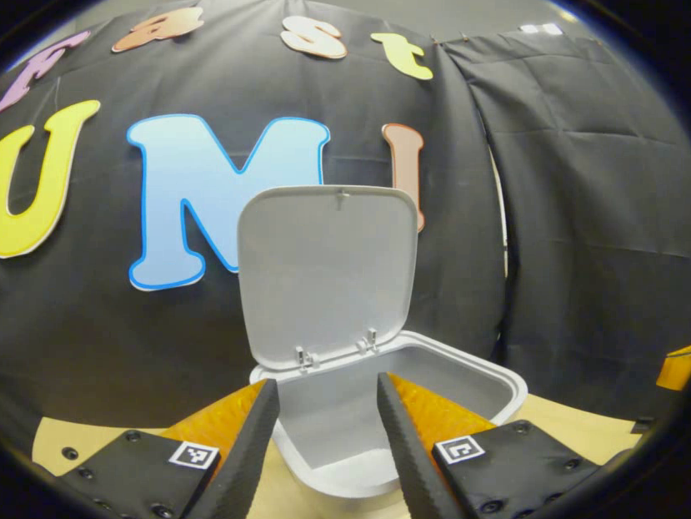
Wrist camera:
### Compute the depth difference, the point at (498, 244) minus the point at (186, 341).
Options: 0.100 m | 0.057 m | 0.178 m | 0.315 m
0.315 m

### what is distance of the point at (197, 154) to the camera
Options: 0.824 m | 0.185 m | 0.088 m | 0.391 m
0.391 m

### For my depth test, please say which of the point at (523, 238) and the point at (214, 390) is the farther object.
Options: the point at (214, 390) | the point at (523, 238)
the point at (523, 238)

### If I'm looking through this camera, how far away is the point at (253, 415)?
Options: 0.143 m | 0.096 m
0.096 m

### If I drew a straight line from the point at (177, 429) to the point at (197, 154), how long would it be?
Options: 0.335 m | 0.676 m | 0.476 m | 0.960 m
0.476 m

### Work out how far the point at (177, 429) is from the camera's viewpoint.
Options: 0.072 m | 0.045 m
0.072 m

